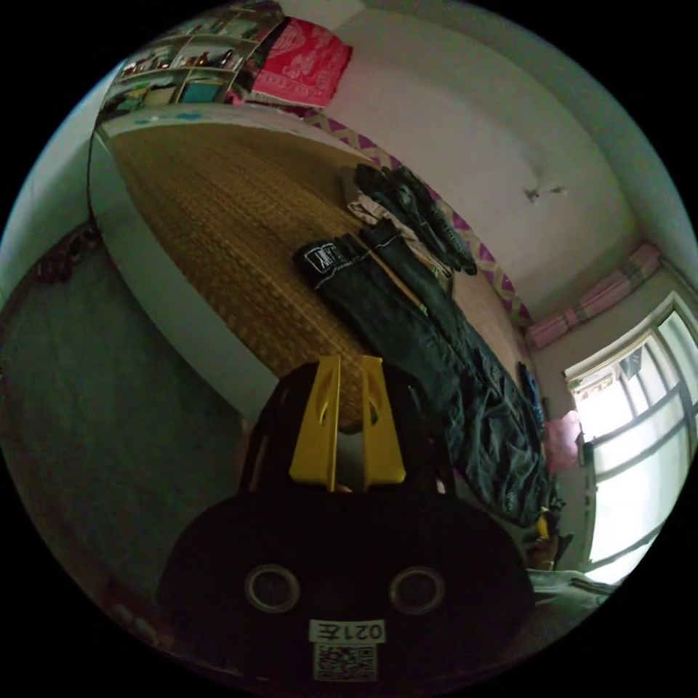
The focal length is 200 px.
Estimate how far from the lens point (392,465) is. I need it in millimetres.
64

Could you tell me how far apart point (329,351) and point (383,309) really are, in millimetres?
117

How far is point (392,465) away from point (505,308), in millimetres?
2457

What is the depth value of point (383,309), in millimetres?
298

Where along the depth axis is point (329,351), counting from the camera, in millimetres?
230

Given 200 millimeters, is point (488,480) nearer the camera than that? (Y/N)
N

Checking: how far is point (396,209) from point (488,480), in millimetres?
711

